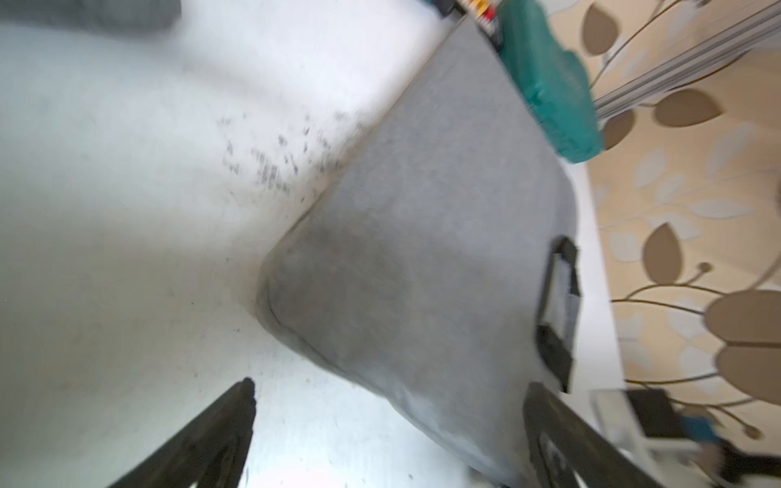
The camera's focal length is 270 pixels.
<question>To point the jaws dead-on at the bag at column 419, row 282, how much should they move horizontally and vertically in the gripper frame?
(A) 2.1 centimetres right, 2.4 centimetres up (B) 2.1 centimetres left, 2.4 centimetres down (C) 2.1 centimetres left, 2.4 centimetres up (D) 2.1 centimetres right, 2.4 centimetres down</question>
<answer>(D)</answer>
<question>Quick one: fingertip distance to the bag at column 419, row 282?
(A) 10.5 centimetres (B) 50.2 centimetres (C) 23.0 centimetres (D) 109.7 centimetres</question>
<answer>(A)</answer>
